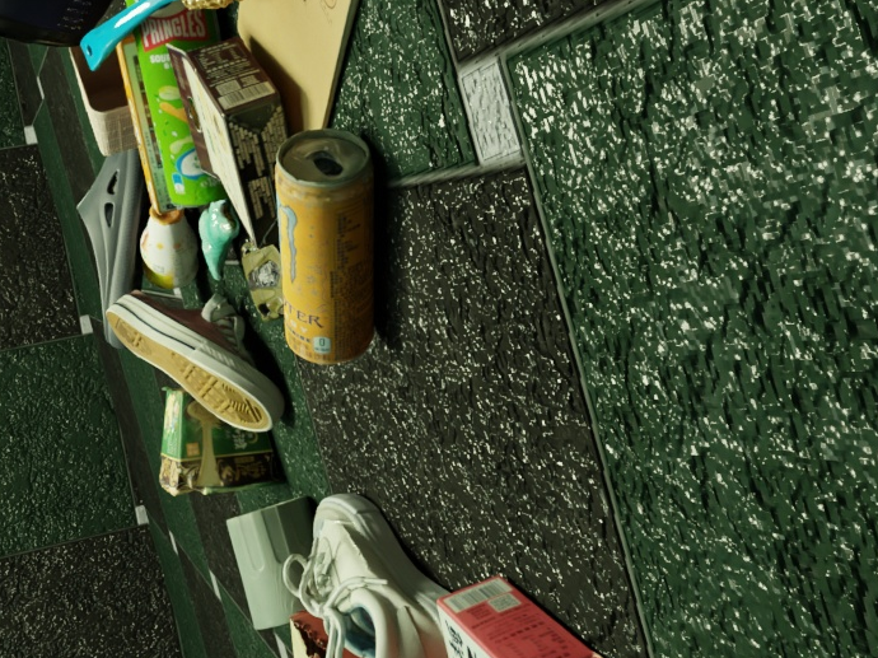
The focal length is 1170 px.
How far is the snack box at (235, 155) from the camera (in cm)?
82.8
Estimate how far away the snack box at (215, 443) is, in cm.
120.5
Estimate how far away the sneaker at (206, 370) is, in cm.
114.1
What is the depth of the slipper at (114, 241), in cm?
129.3
